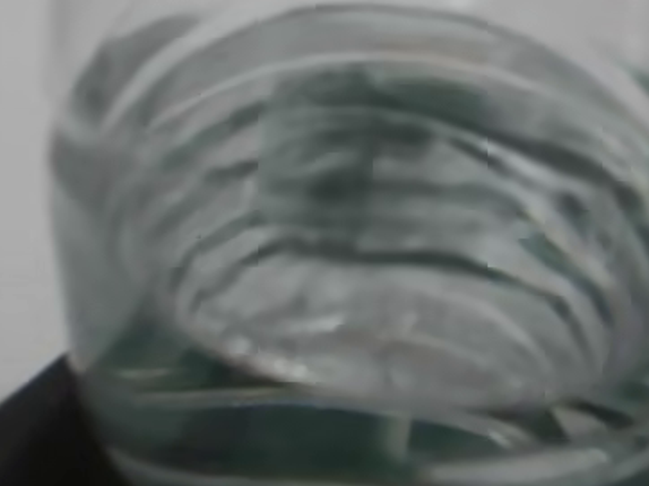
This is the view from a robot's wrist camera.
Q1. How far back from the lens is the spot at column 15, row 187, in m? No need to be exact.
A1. around 0.23 metres

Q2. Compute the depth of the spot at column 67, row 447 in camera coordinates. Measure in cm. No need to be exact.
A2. around 10 centimetres

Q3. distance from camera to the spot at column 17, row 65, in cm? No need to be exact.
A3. around 27 centimetres

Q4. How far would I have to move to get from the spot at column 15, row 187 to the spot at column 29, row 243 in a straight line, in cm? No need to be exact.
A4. around 2 centimetres

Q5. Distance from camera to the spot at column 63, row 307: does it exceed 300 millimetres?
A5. no

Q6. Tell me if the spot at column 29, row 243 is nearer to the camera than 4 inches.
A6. no

